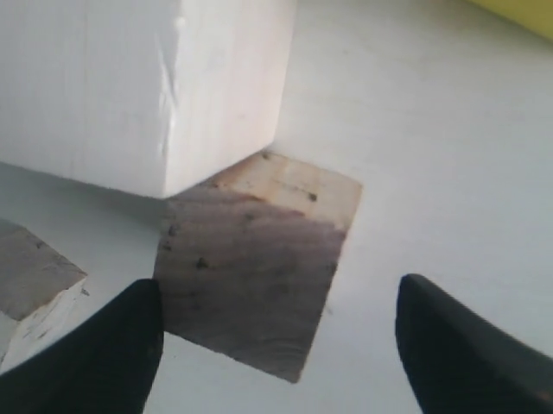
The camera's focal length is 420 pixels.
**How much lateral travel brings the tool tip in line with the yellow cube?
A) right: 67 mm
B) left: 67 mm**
A

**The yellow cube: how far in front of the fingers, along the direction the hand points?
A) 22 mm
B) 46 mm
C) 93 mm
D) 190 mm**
A

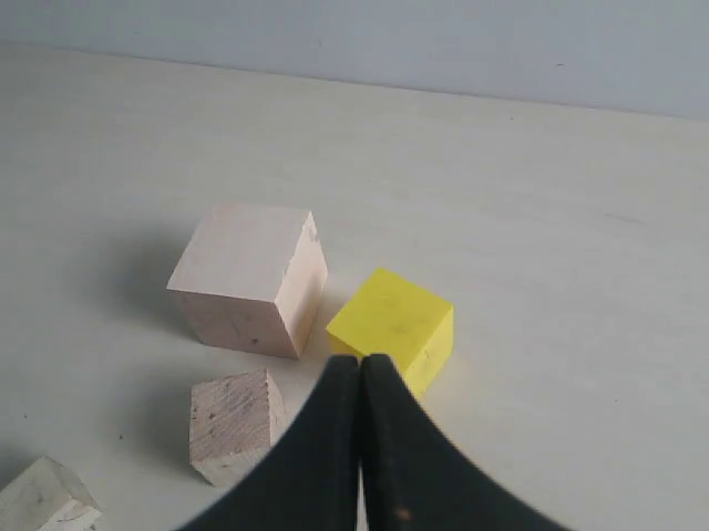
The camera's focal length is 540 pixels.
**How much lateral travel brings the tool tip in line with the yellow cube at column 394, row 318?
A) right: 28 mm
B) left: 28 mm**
A

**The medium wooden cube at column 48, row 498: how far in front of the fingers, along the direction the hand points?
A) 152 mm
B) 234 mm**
A

